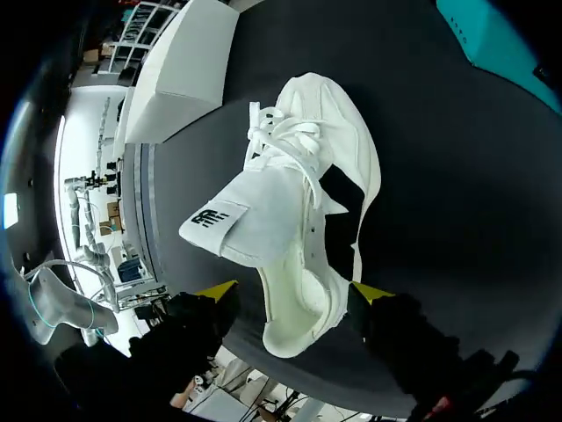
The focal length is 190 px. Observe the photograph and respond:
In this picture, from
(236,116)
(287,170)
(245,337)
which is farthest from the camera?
(245,337)

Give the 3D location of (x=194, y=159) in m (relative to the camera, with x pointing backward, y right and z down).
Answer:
(-0.359, -0.225, -0.128)

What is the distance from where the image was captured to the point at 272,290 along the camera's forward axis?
6.86 inches

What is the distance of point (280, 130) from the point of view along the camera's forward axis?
130 mm

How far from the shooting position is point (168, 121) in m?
0.300

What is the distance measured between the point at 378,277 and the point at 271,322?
132 millimetres

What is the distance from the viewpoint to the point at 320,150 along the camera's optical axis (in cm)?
13.7

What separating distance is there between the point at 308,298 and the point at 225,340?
0.484 meters

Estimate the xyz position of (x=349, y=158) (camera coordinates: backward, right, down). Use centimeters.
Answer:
(-14.6, 4.7, -4.9)

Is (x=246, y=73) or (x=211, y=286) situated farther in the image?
(x=211, y=286)

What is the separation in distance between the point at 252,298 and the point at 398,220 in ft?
0.944

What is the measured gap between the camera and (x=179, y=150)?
15.70 inches

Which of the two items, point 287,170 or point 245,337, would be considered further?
point 245,337

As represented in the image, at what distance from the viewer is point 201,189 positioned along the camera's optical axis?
356mm

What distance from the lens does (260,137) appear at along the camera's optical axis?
0.124 m

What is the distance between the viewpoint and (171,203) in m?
0.467

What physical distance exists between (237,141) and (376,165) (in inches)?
8.72

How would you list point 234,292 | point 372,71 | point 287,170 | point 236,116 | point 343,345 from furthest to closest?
point 236,116, point 343,345, point 372,71, point 287,170, point 234,292

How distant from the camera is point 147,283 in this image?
142.8cm

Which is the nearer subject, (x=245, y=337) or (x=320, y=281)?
(x=320, y=281)

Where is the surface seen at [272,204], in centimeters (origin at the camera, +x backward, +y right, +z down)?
(-10.8, -1.3, -0.7)

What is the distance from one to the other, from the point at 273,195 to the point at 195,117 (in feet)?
1.161

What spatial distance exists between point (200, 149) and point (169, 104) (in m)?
0.132
